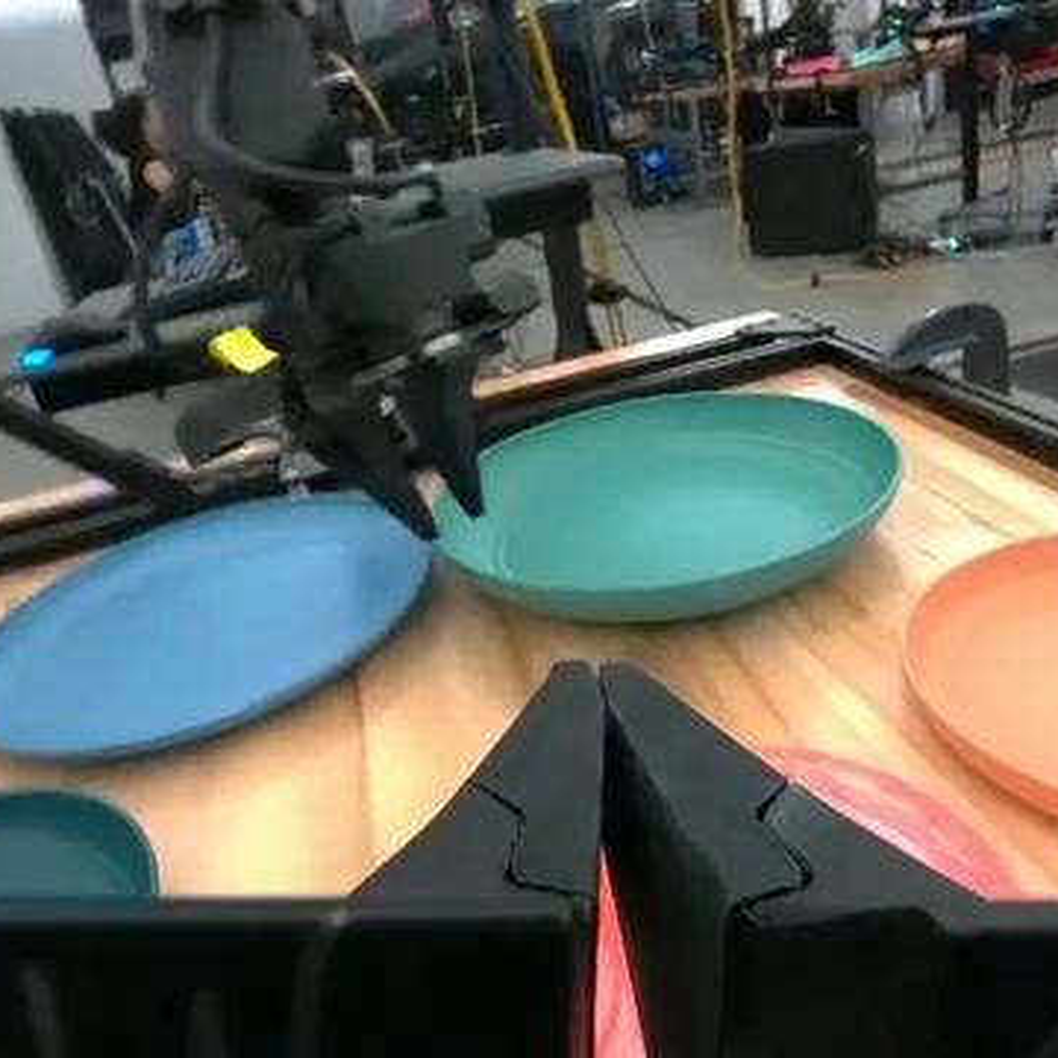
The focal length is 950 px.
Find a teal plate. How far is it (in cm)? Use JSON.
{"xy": [674, 501], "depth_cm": 55.6}
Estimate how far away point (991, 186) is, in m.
4.210
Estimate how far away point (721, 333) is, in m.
0.830
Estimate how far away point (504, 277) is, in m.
0.455
